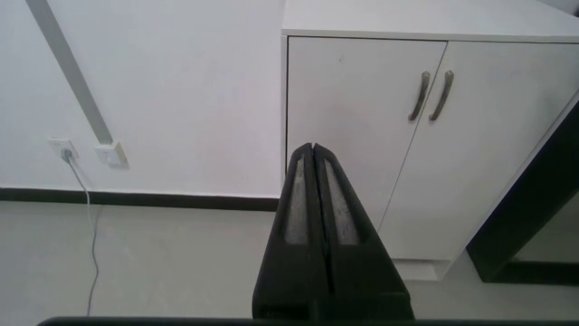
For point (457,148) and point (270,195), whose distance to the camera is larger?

point (270,195)

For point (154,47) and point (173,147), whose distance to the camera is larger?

point (173,147)

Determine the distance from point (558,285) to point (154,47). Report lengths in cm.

130 cm

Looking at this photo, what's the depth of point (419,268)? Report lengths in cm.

89 cm

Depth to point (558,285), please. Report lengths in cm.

89 cm

